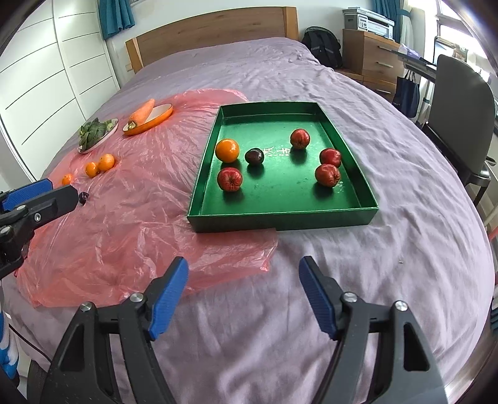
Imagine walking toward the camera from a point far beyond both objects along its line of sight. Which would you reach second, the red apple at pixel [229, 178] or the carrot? The red apple
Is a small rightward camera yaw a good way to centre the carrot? No
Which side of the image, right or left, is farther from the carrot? Right
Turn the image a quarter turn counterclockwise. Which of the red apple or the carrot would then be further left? The carrot
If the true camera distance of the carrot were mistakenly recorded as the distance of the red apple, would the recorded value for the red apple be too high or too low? Too high
